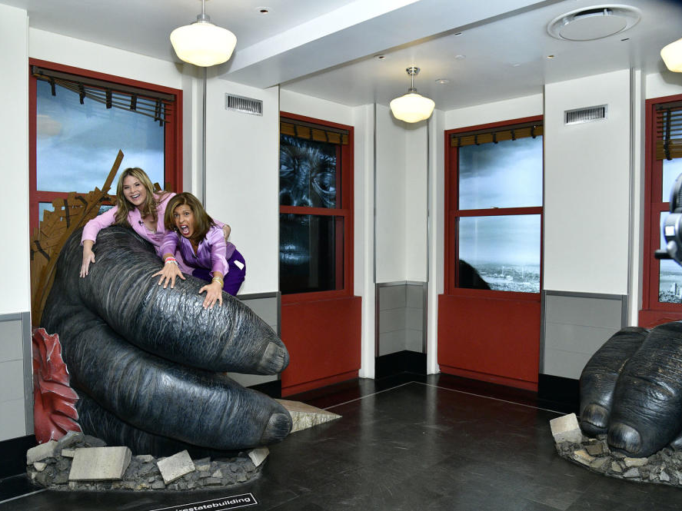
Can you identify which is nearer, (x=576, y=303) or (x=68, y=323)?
(x=68, y=323)

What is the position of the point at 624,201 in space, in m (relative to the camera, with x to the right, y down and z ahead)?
(2.39, -0.45, 4.52)

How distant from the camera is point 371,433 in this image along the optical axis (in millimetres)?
4038

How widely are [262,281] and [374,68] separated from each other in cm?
208

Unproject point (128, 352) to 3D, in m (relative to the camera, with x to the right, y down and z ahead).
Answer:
(-1.20, 0.55, 3.03)

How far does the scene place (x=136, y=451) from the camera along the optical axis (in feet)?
10.7

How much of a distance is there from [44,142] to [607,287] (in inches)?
181

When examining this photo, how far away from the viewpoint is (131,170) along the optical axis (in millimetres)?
3356

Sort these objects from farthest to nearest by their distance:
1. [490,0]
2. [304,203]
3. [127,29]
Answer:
1. [304,203]
2. [127,29]
3. [490,0]

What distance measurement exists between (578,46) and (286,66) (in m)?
2.21

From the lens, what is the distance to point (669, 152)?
4529mm

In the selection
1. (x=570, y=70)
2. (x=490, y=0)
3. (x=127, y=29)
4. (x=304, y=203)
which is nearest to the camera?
(x=490, y=0)

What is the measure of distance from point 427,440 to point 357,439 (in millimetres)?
504

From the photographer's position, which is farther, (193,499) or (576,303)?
(576,303)

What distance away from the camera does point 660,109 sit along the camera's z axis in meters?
4.56

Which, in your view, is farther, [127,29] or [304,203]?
[304,203]

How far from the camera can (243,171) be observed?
4.56 m

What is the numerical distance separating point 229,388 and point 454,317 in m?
3.30

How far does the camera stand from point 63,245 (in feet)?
12.0

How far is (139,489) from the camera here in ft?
9.92

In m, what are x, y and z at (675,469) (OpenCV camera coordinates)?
(2.00, 1.28, 3.21)

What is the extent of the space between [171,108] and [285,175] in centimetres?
131

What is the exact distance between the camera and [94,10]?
343cm
